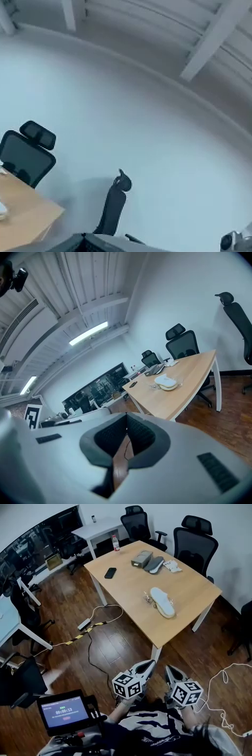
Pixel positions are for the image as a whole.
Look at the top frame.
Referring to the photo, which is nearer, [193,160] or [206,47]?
[206,47]

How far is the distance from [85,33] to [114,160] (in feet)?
6.214

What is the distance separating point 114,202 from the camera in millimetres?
1367

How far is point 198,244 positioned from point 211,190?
2.248 feet

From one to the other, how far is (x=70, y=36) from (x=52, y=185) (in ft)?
7.002

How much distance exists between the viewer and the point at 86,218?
1.514 meters

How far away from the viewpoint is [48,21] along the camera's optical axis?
89.46 inches

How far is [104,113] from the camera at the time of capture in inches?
77.68

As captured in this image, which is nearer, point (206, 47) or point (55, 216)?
point (55, 216)

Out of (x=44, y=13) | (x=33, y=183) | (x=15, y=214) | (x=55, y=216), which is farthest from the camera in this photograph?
(x=44, y=13)

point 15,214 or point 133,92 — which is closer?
point 15,214

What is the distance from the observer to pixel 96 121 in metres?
1.924

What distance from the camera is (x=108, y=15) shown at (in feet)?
7.245

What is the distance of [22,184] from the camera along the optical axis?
30.73 inches

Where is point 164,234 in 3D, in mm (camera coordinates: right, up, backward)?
(522, -1233, -1654)

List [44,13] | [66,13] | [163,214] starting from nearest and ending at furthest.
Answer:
[163,214] → [66,13] → [44,13]

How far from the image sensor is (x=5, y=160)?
1.072m

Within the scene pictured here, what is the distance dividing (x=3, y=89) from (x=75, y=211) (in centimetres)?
194.8

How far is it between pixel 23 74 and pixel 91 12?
138.5 cm

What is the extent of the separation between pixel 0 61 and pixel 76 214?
2.565m

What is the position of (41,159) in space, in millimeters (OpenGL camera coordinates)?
(-743, -285, -1266)

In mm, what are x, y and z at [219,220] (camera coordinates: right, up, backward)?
(1306, -1155, -1846)

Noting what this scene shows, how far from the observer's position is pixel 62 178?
1606 millimetres
